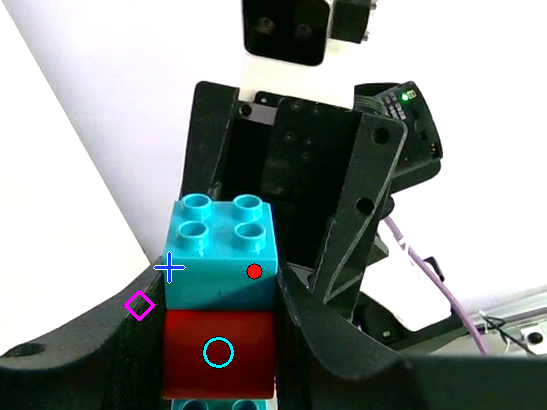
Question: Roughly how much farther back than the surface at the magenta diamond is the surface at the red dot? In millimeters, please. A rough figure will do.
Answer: 25

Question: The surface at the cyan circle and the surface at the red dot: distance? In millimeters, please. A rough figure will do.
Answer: 24

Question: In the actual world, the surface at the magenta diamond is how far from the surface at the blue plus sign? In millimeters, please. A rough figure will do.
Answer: 24

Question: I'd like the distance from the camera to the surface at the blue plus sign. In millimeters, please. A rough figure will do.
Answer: 121

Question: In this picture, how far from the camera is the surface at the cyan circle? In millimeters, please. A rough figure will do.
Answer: 120

